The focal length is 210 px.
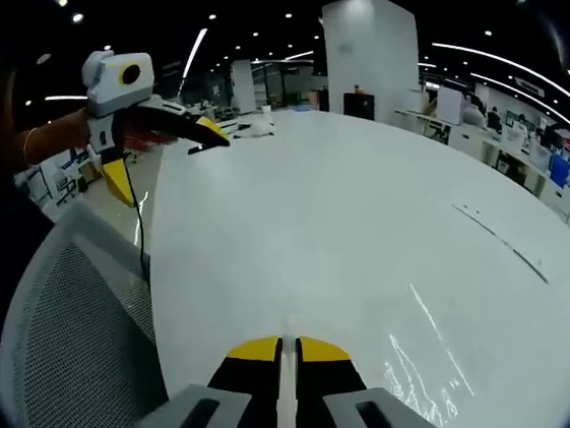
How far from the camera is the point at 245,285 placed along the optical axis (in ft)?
0.834

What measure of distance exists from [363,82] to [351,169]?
8.353 feet

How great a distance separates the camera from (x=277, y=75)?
546.9 cm

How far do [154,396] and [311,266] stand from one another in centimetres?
25.5

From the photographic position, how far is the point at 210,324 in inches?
8.19

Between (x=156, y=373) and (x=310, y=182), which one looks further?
(x=310, y=182)

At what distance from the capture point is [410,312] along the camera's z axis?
19.6 cm

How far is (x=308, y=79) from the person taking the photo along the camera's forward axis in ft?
18.382

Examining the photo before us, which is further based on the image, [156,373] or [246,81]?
[246,81]

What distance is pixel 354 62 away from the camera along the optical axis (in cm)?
224.7

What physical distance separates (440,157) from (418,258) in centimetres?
62.3

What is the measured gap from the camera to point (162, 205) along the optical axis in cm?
45.6

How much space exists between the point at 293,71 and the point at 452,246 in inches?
267.04

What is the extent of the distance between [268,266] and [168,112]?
0.233 metres

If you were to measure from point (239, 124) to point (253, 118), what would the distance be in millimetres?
347

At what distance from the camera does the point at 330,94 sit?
2850mm

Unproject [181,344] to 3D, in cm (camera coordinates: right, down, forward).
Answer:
(-11.6, 14.1, 18.5)

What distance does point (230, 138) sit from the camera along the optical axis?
939mm

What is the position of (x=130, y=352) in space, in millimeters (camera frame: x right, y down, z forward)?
(-184, 156, 163)

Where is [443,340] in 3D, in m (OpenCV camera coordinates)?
(0.176, 0.133, 0.157)

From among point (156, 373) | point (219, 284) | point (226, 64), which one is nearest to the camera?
point (156, 373)

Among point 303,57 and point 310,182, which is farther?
point 303,57

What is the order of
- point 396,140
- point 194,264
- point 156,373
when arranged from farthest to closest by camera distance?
point 396,140 → point 194,264 → point 156,373
